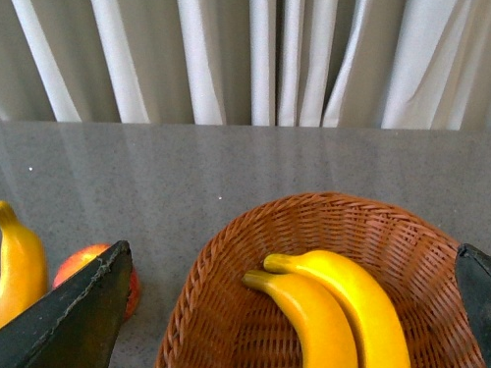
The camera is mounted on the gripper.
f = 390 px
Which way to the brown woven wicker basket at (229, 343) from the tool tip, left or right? Left
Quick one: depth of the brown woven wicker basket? Around 30.9 centimeters
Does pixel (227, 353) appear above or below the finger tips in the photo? Below
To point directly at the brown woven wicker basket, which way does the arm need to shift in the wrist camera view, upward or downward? Down
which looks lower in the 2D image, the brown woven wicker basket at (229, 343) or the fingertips The brown woven wicker basket at (229, 343)
